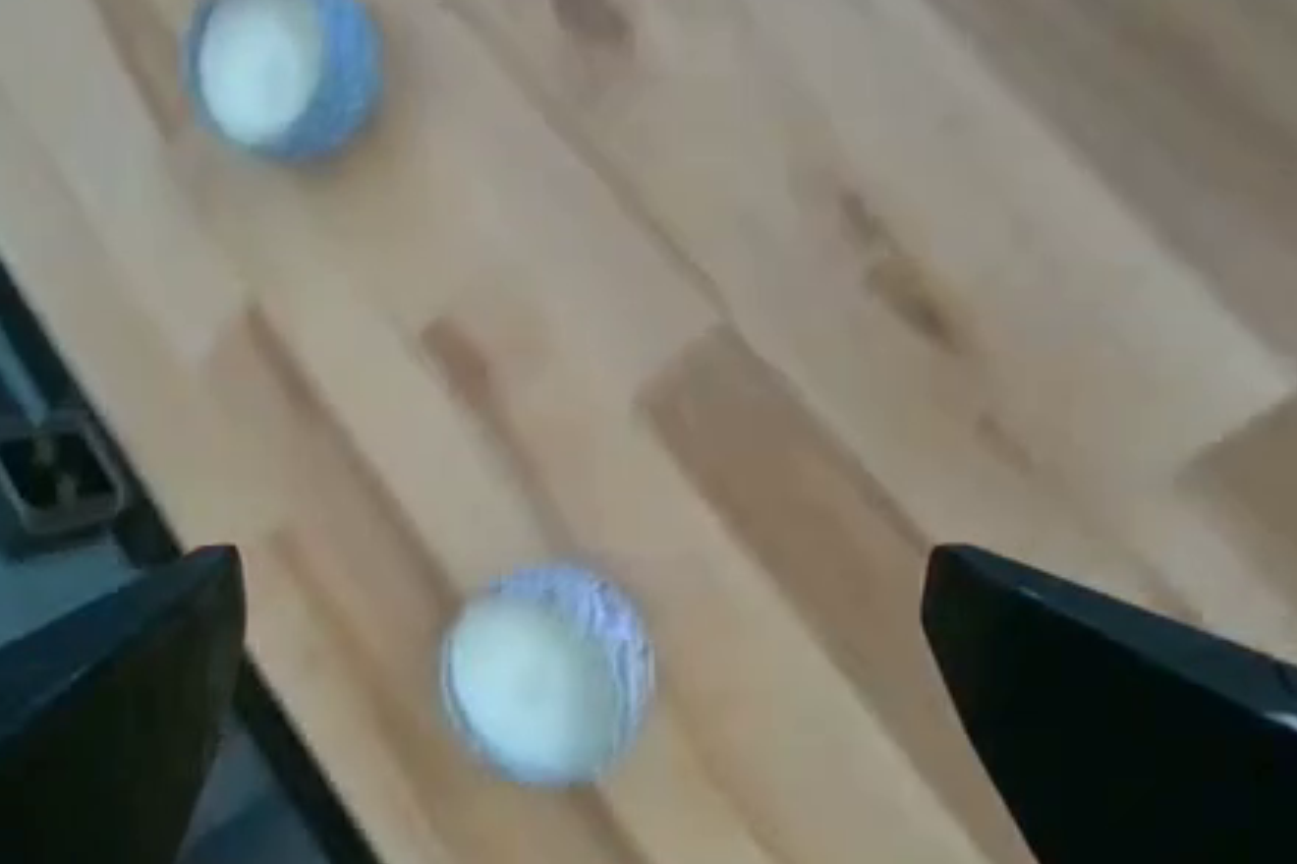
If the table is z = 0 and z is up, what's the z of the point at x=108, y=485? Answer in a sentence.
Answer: Its height is 17 millimeters.
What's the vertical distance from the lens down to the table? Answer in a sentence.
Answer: It's 282 millimeters up.
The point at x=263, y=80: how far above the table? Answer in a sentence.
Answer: It's 31 millimeters up.
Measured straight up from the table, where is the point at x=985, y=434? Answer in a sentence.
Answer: Its height is 0 millimeters.
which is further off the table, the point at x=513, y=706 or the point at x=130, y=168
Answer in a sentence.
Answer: It's the point at x=513, y=706.
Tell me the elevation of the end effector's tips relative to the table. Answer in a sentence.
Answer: The tips are 181 millimeters up.
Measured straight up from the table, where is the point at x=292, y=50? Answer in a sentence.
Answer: It's 31 millimeters up.
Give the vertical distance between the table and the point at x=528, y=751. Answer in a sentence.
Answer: Its height is 31 millimeters.
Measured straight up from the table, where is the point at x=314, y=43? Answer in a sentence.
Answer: Its height is 32 millimeters.
